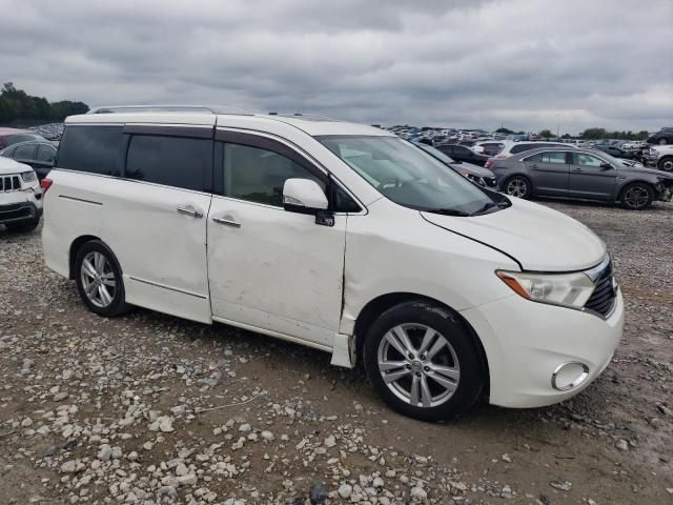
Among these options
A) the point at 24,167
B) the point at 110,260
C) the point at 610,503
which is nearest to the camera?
the point at 610,503

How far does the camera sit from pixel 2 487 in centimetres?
271

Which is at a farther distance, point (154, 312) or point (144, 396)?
point (154, 312)

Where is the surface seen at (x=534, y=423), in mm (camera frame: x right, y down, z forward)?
(1237, 1067, 3381)

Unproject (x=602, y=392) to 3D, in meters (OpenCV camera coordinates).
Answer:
(1.84, 0.97, 3.74)

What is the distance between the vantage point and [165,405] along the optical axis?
11.4ft

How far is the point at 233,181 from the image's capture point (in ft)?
13.0

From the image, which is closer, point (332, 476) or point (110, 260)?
point (332, 476)

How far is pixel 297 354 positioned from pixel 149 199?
66.9 inches

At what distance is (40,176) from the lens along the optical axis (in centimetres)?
1154

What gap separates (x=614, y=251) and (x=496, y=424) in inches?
240

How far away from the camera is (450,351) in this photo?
314 cm

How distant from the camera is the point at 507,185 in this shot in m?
14.7

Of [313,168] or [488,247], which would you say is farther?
[313,168]

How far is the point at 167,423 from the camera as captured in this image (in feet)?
10.7

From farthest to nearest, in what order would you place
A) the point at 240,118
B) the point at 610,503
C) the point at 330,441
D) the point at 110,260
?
the point at 110,260, the point at 240,118, the point at 330,441, the point at 610,503

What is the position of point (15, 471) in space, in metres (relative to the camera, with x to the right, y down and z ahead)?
(-1.68, 1.15, 2.84)

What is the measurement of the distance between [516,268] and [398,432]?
1194mm

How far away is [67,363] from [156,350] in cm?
63

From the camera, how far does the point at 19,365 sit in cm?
403

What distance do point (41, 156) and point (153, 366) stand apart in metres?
9.60

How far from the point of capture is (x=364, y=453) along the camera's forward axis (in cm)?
304

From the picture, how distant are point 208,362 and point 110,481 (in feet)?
4.54
